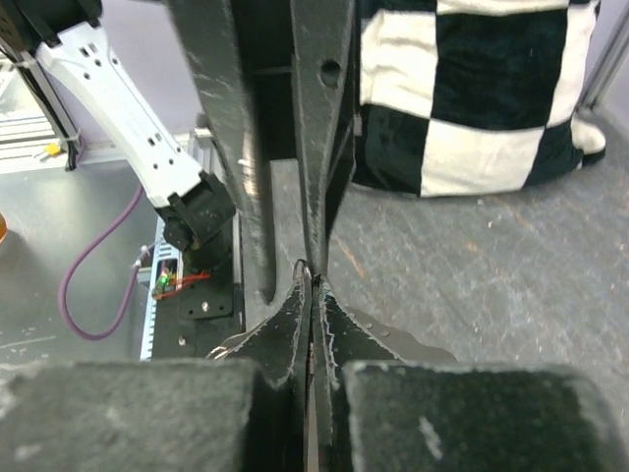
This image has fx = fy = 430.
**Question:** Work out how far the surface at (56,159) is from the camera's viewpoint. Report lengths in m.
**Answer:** The surface at (56,159) sits about 0.772 m away.

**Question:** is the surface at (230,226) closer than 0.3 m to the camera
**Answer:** no

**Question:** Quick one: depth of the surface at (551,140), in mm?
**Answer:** I'd estimate 601 mm.

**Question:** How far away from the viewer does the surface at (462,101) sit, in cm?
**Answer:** That's 56.2 cm.

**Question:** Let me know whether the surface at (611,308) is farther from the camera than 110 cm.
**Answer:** no

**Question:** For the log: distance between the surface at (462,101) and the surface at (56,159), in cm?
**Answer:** Around 70.0 cm, point to point.

